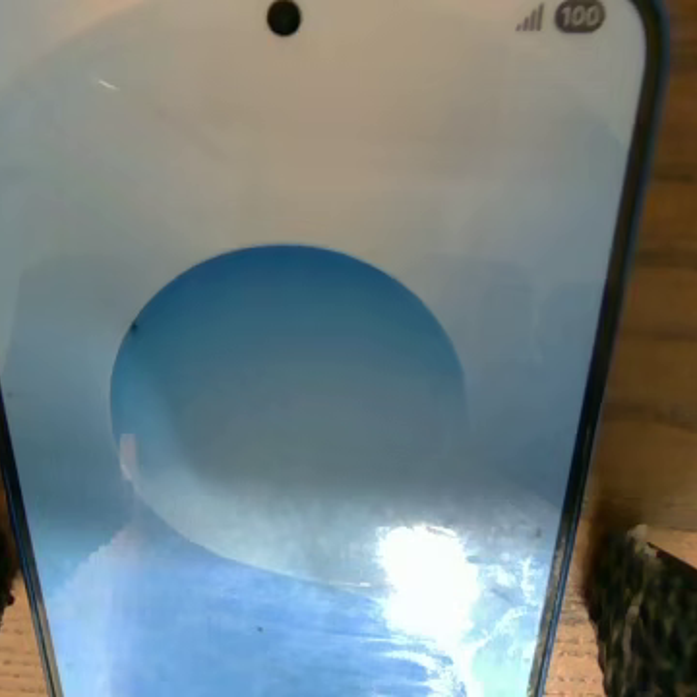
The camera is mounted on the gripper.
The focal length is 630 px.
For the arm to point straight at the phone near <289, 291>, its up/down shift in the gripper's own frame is 4.7 cm up.
